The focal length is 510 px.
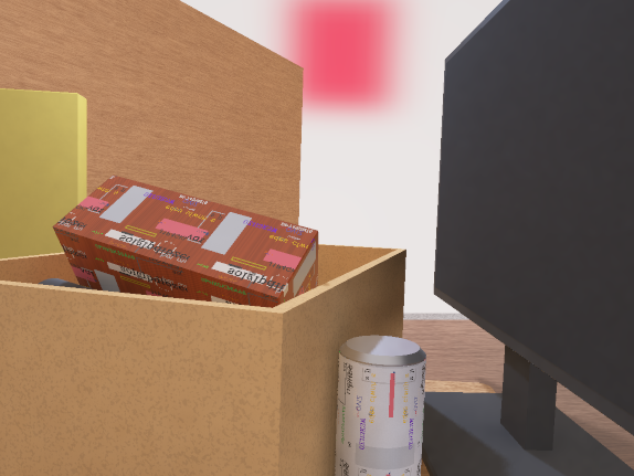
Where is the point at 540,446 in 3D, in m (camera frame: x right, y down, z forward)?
(0.196, 0.183, 0.444)

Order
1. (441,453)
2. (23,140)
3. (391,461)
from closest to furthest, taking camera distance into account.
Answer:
(391,461)
(441,453)
(23,140)

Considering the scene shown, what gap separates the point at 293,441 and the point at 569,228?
9.68 inches

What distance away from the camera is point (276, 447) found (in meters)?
0.23

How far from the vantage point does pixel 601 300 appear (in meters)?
0.32

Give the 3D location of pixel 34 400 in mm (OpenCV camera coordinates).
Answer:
(-152, 88, 275)

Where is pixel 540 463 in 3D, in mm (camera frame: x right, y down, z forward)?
(186, 187, 421)

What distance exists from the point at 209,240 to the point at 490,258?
0.30 meters

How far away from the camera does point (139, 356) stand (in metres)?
0.25

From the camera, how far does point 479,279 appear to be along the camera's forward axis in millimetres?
540

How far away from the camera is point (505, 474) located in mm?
402

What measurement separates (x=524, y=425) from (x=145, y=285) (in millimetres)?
342

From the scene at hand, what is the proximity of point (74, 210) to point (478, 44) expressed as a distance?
1.485 feet

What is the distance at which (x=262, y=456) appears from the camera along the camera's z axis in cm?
23.4

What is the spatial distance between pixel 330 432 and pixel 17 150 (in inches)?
68.36

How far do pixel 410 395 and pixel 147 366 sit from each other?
145 mm

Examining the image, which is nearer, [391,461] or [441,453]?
[391,461]

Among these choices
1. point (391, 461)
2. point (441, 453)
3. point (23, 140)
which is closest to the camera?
point (391, 461)

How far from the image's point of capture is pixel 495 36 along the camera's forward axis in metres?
0.52

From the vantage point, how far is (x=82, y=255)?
361 millimetres

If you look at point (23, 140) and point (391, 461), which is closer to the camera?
point (391, 461)

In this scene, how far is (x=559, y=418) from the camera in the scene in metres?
0.51
